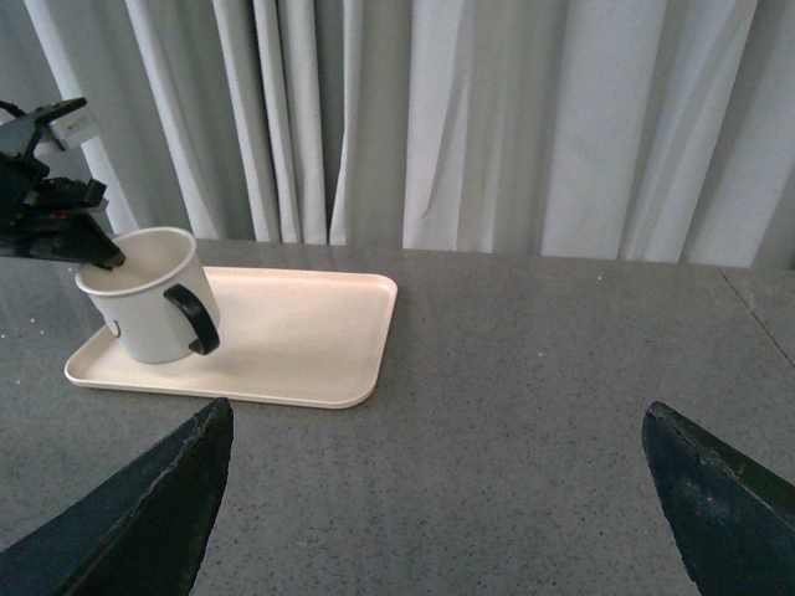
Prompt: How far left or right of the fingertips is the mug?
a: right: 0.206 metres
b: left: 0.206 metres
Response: b

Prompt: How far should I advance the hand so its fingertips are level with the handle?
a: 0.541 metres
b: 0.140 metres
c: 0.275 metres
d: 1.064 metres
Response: c

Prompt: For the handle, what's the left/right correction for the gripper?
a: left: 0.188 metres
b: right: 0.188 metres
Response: a

